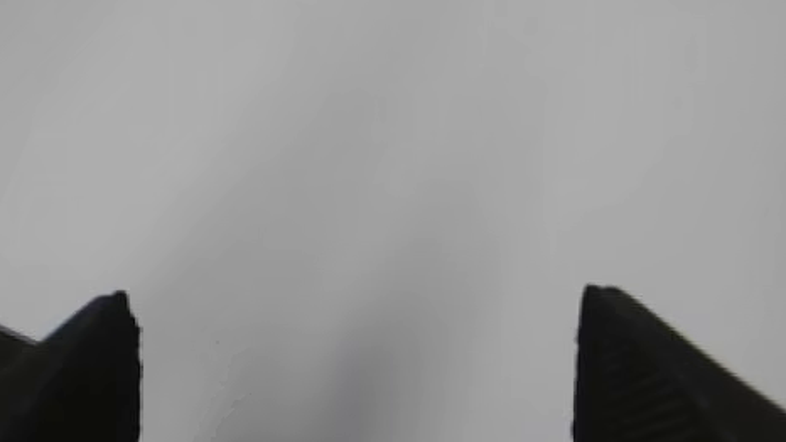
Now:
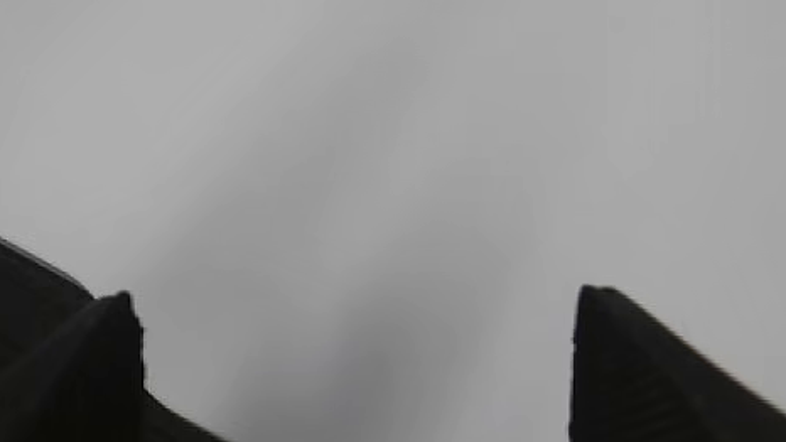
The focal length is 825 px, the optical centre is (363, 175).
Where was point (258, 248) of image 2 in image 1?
[222, 315]
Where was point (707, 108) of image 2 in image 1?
[627, 148]
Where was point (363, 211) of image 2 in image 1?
[317, 271]
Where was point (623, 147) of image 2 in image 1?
[553, 190]
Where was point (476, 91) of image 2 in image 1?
[414, 151]
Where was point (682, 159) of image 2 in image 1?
[607, 196]
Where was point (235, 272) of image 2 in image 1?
[201, 339]
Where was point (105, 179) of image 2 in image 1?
[73, 264]
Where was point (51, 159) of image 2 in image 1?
[22, 249]
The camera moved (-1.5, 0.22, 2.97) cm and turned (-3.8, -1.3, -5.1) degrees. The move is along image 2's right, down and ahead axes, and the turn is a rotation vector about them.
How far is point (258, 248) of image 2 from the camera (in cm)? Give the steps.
In image 1: (222, 315)
Lens distortion: small
With the camera's turn undone = (222, 315) rotated by (3.8, 1.3, 5.1) degrees = (233, 247)
Disparity in x = 233 − 258 = -25 px
Pixels from centre = 233 − 363 = -130 px
Depth = (focal length × move right − pixels from centre × move ahead) ÷ disparity = (825 × (-1.5) − (-130) × 2.97) ÷ (-25) = (-1237.5 − (-386.1)) ÷ (-25) = -851.4 ÷ (-25) = 34.1 cm
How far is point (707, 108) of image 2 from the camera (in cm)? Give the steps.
In image 1: (627, 148)
Lens distortion: small
With the camera's turn undone = (627, 148) rotated by (3.8, 1.3, 5.1) degrees = (653, 117)
Disparity in x = 653 − 707 = -54 px
Pixels from centre = 653 − 363 = 290 px
Depth = (focal length × move right − pixels from centre × move ahead) ÷ disparity = (825 × (-1.5) − 290 × 2.97) ÷ (-54) = (-1237.5 − 861.3) ÷ (-54) = -2098.8 ÷ (-54) = 38.9 cm
